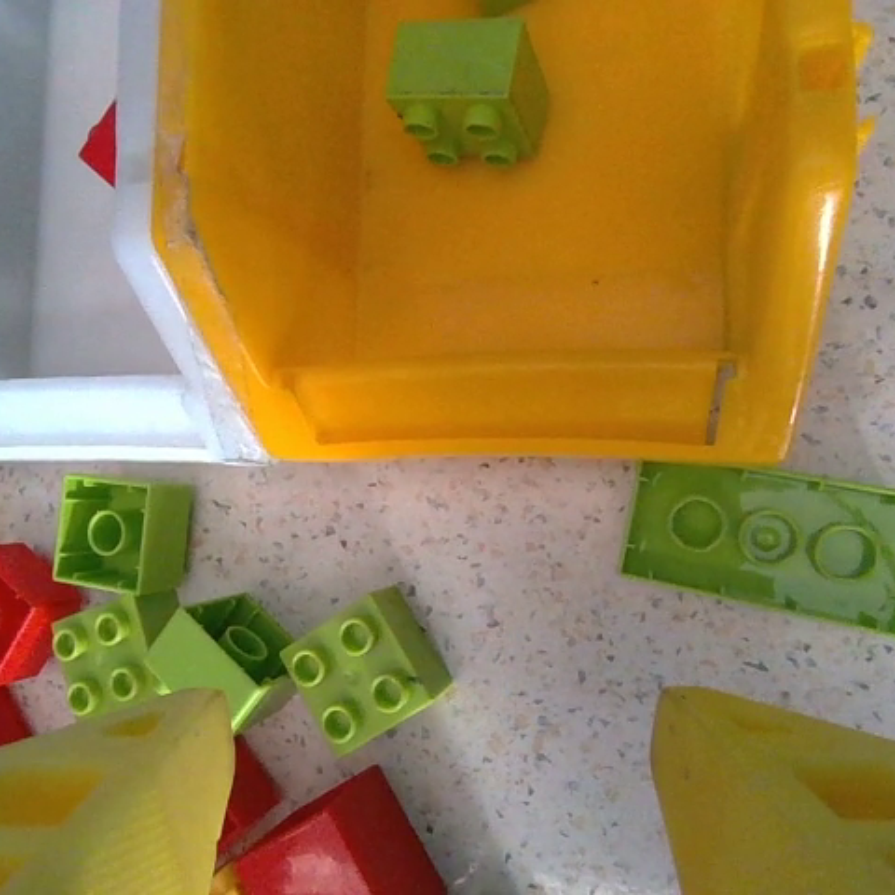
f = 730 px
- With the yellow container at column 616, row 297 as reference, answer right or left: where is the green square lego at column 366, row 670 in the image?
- left
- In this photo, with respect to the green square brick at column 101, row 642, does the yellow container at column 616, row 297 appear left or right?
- right
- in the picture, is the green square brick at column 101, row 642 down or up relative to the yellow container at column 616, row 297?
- down
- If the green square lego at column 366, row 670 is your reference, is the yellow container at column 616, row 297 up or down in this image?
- up
